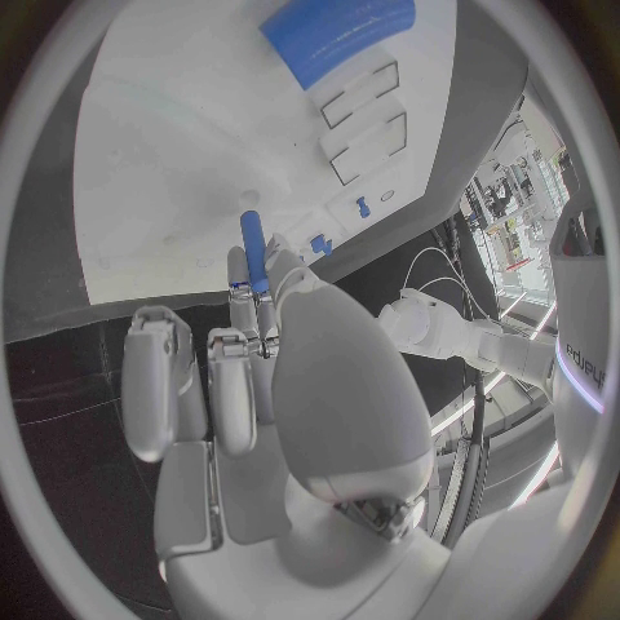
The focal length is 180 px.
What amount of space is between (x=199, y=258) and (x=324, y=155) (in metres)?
0.16

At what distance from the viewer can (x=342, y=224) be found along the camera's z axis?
10.18 inches

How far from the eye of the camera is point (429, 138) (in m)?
0.13

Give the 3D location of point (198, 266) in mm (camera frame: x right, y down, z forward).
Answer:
(-134, -43, 194)

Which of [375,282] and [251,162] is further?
[375,282]

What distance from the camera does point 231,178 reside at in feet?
0.35

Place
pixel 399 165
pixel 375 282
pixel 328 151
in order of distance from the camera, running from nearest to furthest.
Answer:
pixel 328 151 < pixel 399 165 < pixel 375 282

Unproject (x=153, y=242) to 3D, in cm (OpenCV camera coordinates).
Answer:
(-13.0, -4.6, 11.2)

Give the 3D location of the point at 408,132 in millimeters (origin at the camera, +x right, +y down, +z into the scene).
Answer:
(102, -138, 118)

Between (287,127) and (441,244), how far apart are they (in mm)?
858

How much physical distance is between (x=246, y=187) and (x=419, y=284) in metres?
0.83

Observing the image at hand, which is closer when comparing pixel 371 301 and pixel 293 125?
pixel 293 125

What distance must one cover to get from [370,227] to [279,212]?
0.24 metres

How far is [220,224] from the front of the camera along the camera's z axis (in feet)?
0.47

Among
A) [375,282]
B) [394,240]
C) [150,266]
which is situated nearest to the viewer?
[150,266]

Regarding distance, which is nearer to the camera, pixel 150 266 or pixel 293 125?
pixel 293 125

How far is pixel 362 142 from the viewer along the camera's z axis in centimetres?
10.8

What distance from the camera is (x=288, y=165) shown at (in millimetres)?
127

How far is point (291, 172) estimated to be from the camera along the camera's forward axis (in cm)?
13.5

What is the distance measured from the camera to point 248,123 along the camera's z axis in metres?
0.08

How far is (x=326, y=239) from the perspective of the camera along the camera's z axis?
281mm

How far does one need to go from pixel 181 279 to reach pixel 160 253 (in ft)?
0.23
